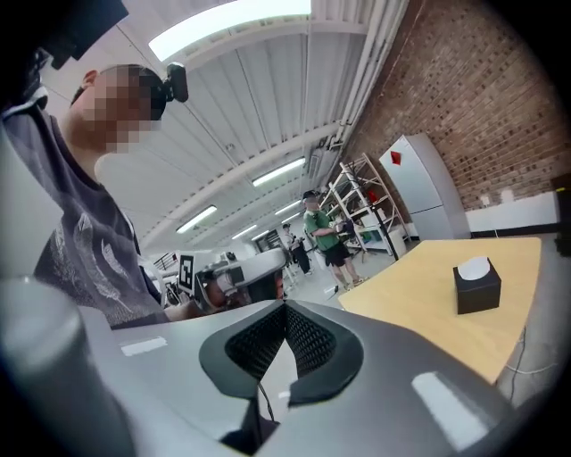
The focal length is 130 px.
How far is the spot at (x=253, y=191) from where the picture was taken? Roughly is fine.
About 3.5 m.
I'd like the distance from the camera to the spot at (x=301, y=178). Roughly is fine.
It's about 4.0 m away.
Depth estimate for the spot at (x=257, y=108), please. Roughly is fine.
It's 1.4 m away.
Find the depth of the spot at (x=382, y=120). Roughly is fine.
It's roughly 1.5 m from the lens.
